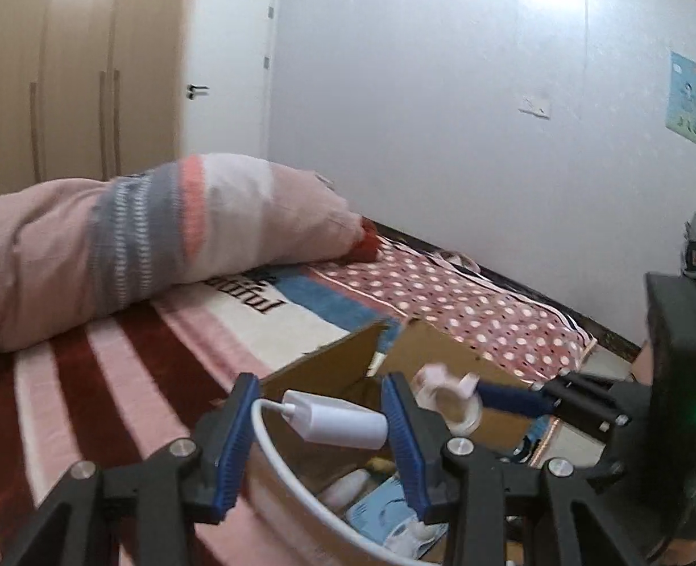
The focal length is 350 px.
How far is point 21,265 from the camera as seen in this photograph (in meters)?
0.34

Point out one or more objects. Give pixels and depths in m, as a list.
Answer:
- open cardboard box (323, 366): 0.242 m
- rolled quilt (95, 258): 0.423 m
- tape roll (454, 401): 0.192 m
- striped bed (56, 389): 0.342 m
- white charger (340, 421): 0.118 m

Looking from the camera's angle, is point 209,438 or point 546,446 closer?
point 209,438

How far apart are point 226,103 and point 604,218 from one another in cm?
275.1

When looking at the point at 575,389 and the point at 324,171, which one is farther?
the point at 324,171

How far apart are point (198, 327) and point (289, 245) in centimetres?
24.0

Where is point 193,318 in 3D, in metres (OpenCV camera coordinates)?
(-0.254, 0.058, 0.531)

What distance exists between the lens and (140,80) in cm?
146.8

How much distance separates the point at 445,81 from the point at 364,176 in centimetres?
88.1

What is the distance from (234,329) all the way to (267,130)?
2.81 meters

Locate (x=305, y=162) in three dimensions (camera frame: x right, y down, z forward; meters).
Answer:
(-0.330, -0.969, 2.675)

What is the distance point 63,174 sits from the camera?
1355 mm

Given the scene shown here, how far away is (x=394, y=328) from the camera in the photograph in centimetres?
55.3

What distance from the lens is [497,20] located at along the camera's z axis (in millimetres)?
1343

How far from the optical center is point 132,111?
152.3 cm

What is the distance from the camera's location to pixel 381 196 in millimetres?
2291

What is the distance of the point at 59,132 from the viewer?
1233mm

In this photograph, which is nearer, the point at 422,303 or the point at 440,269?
the point at 422,303
